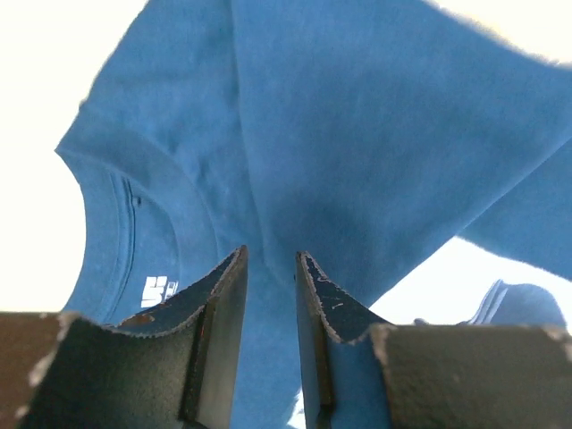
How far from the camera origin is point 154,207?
19.1cm

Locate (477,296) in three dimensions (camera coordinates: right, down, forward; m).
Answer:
(0.129, 0.053, 0.231)

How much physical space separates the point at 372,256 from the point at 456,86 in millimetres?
102

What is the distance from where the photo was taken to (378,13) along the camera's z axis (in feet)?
0.554

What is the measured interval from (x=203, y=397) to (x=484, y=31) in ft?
0.672

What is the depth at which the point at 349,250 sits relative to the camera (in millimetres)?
201

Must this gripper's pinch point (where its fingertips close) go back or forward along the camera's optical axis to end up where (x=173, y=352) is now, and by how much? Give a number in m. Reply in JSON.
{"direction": "back", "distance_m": 0.094}

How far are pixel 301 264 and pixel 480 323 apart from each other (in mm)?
179

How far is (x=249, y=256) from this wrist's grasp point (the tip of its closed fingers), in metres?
0.060

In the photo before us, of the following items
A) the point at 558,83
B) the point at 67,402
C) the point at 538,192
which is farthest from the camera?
the point at 538,192

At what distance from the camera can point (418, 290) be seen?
0.226 metres

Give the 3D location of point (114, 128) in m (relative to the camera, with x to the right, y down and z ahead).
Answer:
(-0.081, -0.042, 0.165)

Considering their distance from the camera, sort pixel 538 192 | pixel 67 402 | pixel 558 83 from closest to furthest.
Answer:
pixel 67 402 < pixel 558 83 < pixel 538 192

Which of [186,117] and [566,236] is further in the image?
[566,236]

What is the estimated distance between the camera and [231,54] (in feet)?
0.548

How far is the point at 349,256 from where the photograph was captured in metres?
0.202

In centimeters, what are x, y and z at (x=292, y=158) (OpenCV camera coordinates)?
(0.4, -3.1, 18.7)

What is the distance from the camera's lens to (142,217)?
19.2 cm

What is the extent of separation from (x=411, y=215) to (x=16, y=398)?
199 millimetres

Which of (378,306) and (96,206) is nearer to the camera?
(96,206)

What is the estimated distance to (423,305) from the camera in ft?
0.756

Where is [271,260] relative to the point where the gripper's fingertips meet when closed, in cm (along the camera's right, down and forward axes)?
(-0.2, 0.8, 5.9)

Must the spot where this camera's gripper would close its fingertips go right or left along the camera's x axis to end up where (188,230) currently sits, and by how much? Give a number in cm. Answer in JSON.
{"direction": "left", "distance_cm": 4.8}

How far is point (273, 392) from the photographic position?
248mm

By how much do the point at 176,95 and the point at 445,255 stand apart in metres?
0.181

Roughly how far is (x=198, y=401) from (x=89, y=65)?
0.540 ft

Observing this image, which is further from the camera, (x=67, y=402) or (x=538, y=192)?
(x=538, y=192)
